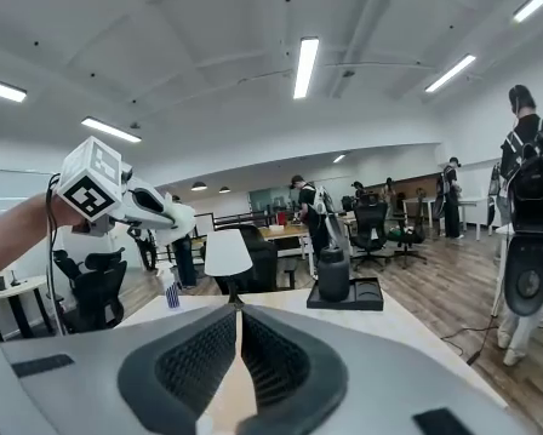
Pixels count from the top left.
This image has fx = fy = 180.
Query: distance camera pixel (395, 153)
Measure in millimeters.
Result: 4784 millimeters
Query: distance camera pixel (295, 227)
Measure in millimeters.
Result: 3192 millimeters
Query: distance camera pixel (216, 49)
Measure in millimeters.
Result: 2146 millimeters
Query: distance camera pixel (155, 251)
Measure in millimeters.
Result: 3894 millimeters
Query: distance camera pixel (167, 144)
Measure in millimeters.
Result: 3735 millimeters
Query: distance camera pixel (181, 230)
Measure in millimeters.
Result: 325 millimeters
